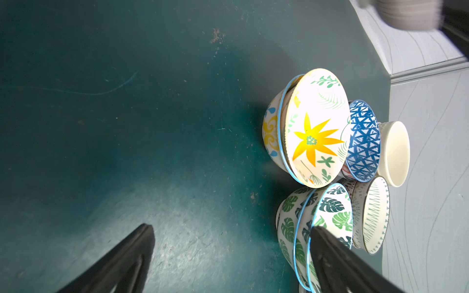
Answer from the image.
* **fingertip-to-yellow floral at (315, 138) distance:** 18 cm
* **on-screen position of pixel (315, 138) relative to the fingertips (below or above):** above
